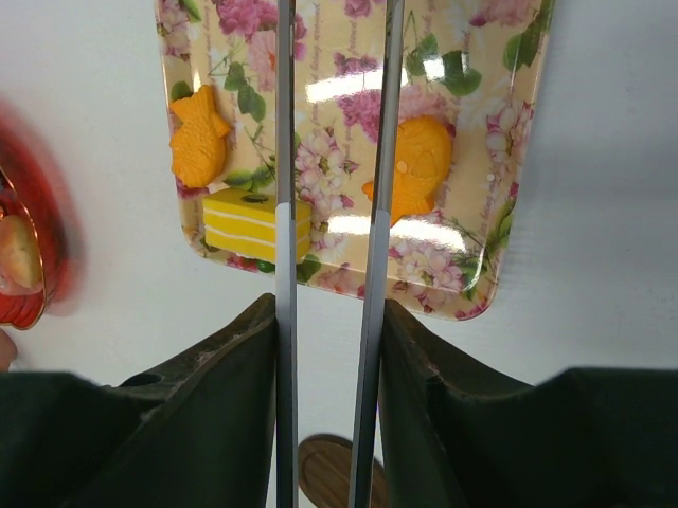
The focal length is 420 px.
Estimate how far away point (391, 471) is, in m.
0.103
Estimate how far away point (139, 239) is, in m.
0.345
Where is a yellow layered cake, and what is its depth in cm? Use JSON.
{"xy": [238, 217], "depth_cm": 25.1}
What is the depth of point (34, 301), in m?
0.425
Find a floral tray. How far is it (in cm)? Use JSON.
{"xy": [474, 52], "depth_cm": 19.0}
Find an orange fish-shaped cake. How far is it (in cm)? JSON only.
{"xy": [198, 143], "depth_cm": 25.6}
